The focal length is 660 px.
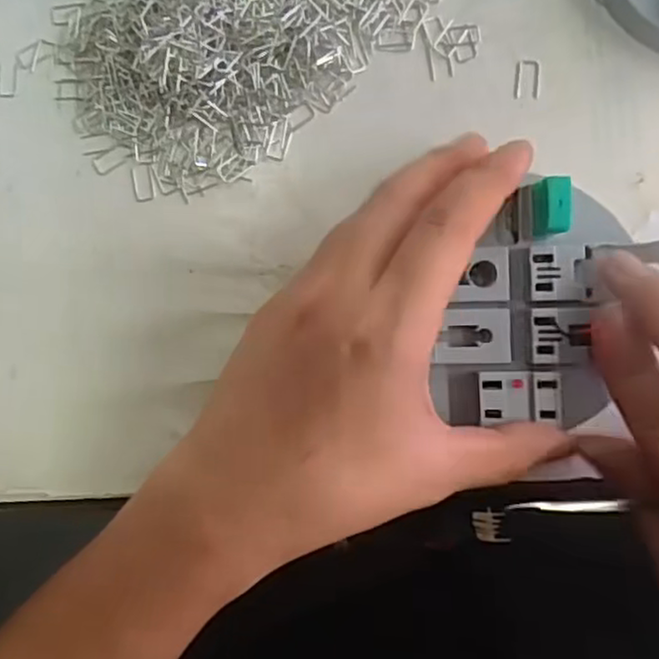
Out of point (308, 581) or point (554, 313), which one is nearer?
point (554, 313)

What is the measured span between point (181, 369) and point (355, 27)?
0.163 metres

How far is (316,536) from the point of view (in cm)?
21.8

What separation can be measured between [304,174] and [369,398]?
0.116 meters

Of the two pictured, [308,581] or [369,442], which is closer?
[369,442]

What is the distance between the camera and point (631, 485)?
0.822ft

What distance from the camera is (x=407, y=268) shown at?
21.2cm

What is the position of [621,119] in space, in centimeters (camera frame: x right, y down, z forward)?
(11.7, -8.6, 28.2)

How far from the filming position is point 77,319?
0.278 m

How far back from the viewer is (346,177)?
0.281 meters

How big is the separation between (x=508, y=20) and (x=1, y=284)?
0.802ft

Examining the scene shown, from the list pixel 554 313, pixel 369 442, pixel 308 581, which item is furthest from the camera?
pixel 308 581

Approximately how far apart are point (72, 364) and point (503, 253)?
0.185 meters

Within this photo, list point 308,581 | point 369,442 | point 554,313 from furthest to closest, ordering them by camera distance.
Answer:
point 308,581, point 554,313, point 369,442

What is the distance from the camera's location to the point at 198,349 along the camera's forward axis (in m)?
0.280

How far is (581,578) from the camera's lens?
38.7cm

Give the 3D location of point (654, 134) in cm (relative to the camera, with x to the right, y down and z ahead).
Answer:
(13.0, -8.0, 28.3)

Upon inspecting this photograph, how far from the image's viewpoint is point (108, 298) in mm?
279

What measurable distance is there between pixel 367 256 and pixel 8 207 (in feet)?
0.546

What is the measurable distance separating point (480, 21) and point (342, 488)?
0.200 meters

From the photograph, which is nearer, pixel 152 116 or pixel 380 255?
pixel 380 255

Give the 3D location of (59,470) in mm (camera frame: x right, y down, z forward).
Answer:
(-116, 60, 272)

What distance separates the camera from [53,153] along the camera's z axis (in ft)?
0.901
